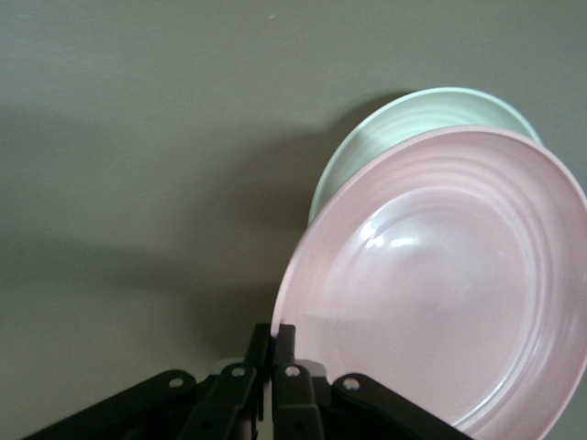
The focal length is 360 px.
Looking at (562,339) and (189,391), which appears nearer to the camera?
(189,391)

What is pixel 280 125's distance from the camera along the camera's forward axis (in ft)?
0.791

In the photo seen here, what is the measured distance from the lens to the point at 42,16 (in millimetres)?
202

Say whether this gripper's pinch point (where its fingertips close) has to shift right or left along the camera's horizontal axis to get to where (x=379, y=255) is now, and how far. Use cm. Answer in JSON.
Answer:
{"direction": "right", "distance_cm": 5.3}

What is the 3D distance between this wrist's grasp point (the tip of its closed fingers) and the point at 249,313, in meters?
0.107

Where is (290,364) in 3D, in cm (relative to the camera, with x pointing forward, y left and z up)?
(12.4, 0.2, -4.9)

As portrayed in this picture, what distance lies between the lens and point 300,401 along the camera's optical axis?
97 mm

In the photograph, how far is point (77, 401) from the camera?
25.9cm

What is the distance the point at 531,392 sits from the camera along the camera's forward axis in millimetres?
205

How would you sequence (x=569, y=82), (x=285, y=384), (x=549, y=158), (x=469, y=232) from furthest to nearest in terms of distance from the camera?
(x=569, y=82) > (x=469, y=232) > (x=549, y=158) > (x=285, y=384)

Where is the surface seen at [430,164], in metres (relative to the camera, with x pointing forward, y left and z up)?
(0.167, -0.063, 0.028)

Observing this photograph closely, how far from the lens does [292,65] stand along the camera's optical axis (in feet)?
0.766

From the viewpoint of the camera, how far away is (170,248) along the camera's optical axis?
0.808 ft

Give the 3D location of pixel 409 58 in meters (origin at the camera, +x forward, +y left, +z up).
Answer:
(0.247, -0.079, 0.116)

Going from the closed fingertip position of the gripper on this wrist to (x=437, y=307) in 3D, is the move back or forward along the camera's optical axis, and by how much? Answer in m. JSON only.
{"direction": "forward", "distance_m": 0.032}

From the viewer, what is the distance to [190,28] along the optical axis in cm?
21.7

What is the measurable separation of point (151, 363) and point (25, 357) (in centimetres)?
8.3

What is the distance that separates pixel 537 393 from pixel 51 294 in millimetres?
311

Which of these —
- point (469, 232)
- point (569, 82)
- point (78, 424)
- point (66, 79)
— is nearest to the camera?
point (78, 424)

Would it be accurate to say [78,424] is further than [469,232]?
No

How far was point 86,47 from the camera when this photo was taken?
0.209m

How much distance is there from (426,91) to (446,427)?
0.198 m

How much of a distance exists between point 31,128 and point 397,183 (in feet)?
0.711

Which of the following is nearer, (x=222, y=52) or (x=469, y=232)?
(x=469, y=232)

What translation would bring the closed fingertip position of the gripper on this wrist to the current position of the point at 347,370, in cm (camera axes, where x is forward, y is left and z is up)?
(2.3, -3.7, -1.5)

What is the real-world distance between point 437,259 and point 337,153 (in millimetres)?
86

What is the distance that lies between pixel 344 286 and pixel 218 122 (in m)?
0.135
